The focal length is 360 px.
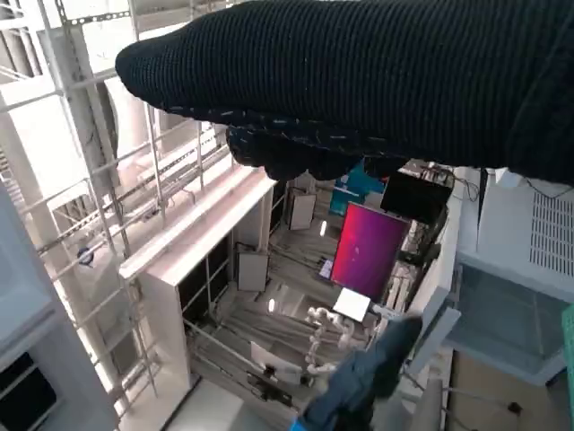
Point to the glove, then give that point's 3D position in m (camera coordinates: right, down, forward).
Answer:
[377, 81], at (0.017, -0.025, 0.069)

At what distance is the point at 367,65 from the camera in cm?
6.9

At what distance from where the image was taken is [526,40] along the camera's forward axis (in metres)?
0.06

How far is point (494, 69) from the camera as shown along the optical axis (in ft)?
0.20

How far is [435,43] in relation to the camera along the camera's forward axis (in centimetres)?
6.4
